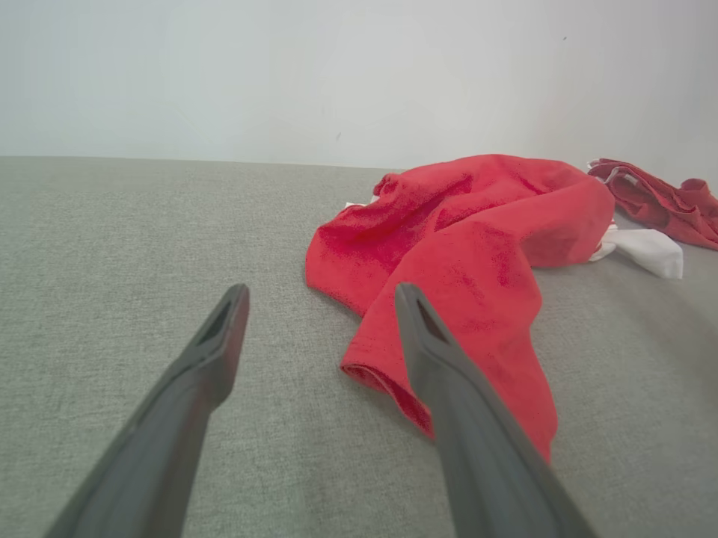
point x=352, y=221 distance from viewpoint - 26.4 centimeters
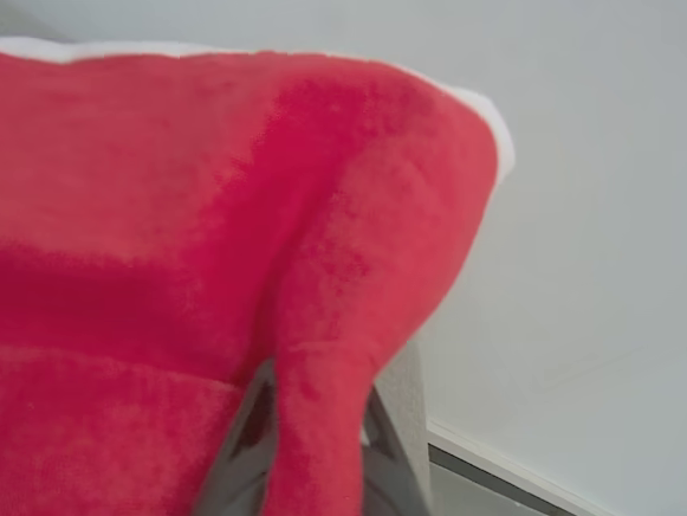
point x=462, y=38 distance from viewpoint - 36.8 centimeters
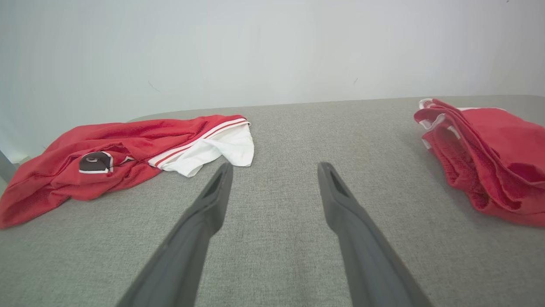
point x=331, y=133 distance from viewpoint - 32.1 centimeters
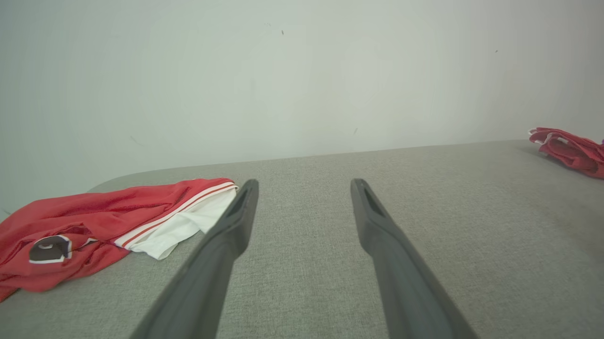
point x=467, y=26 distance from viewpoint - 55.5 centimeters
